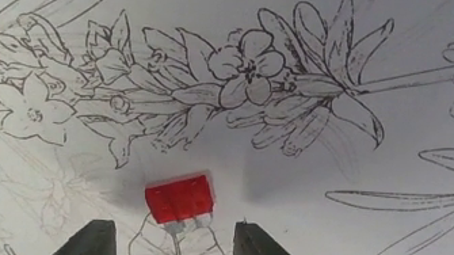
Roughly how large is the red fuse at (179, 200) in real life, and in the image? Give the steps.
Actual span ≈ 1.9 cm
Edge pixels: (149, 207), (212, 193)
Span in pixels = √((212 − 149)² + (207 − 193)²) = 65 px
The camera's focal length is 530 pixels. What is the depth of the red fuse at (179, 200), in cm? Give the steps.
Depth = focal length × actual span / span in pixels = 530 × 1.9 / 65 = 15.5 cm
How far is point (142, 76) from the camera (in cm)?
13.7
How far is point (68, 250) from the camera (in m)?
0.114
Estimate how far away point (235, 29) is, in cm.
13.1
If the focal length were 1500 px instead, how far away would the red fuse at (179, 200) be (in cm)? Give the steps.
Depth = focal length × actual span / span in pixels = 1500 × 1.9 / 65 = 43.8 cm
